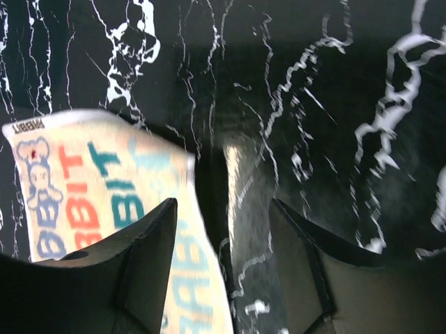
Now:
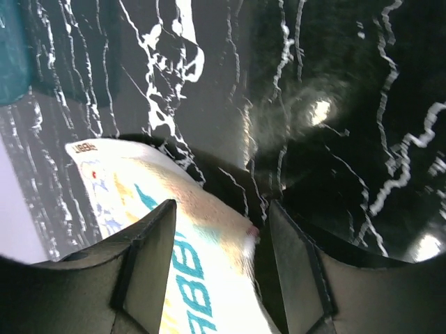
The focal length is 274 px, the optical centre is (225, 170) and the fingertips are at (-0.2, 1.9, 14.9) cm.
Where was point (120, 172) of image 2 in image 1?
[68, 143]
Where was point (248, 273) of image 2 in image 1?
[190, 180]
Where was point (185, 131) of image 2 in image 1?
[139, 101]
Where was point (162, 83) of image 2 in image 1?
[123, 64]
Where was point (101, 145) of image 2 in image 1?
[50, 120]
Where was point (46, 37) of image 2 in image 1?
[1, 27]
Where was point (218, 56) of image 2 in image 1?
[171, 45]
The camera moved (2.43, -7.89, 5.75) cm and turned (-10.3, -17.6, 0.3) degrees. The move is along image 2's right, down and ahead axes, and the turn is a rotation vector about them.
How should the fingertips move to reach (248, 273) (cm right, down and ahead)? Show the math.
Same point in image 1: (190, 180)
Lens distortion: small
Without the rotation = (190, 180) rotated by (10.3, 17.6, -0.3) degrees = (275, 130)
Disparity in y = 130 - 273 = -143 px
Pixels from centre = 130 - 170 = -40 px
Depth = (focal length · move down - pixels from centre · move ahead) / disparity = (274 · (-7.89) - (-40) · 5.75) / (-143) = (-2161.86 - (-230)) / (-143) = -1931.86 / (-143) = 13.5 cm
Right of the camera = (x - centre x) · depth / focal length = (248 - 225) · 13.5 / 274 = 1.1 cm
Down from the camera = (y - centre y) · depth / focal length = (273 - 170) · 13.5 / 274 = 5.1 cm
From the fingertips = (right, down, depth) - fingertips = (1.1, 5.1, 13.5) - (-0.2, 1.9, 14.9) = (1.3, 3.2, -1.4) cm
Between the fingers? maybe
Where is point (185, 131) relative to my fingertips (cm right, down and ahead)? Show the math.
Same point in image 1: (139, 101)
Lens distortion: small
Without the rotation = (139, 101) rotated by (10.3, 17.6, -0.3) degrees = (223, 50)
Disparity in y = 50 - 131 = -81 px
Pixels from centre = 50 - 170 = -120 px
Depth = (focal length · move down - pixels from centre · move ahead) / disparity = (274 · (-7.89) - (-120) · 5.75) / (-81) = (-2161.86 - (-690)) / (-81) = -1471.86 / (-81) = 18.2 cm
Right of the camera = (x - centre x) · depth / focal length = (185 - 225) · 18.2 / 274 = -2.7 cm
Down from the camera = (y - centre y) · depth / focal length = (131 - 170) · 18.2 / 274 = -2.6 cm
From the fingertips = (right, down, depth) - fingertips = (-2.7, -2.6, 18.2) - (-0.2, 1.9, 14.9) = (-2.5, -4.5, 3.3) cm
Between the fingers? no
